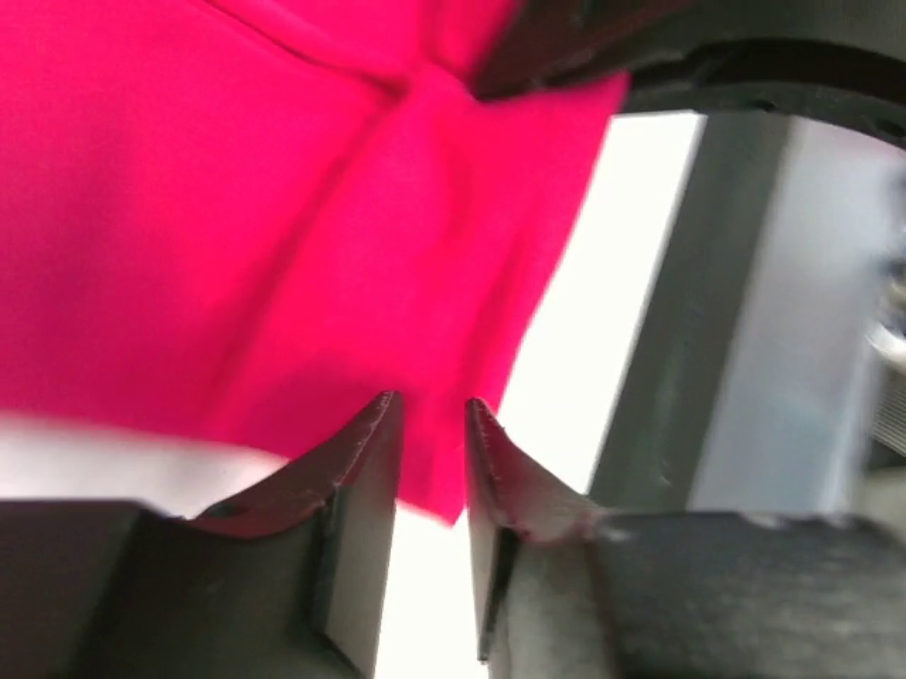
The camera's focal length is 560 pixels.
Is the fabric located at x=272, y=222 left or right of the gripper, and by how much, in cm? 5.2 left
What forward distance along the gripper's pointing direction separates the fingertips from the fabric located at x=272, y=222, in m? 0.058
